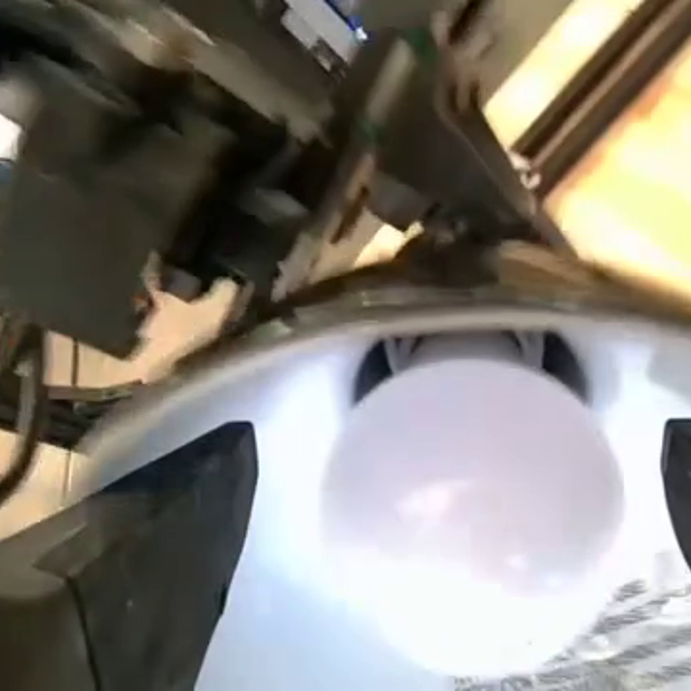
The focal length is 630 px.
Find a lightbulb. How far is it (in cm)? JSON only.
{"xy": [471, 507], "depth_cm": 12.7}
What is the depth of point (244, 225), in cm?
17.9
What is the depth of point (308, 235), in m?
0.180
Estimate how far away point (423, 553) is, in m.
0.127
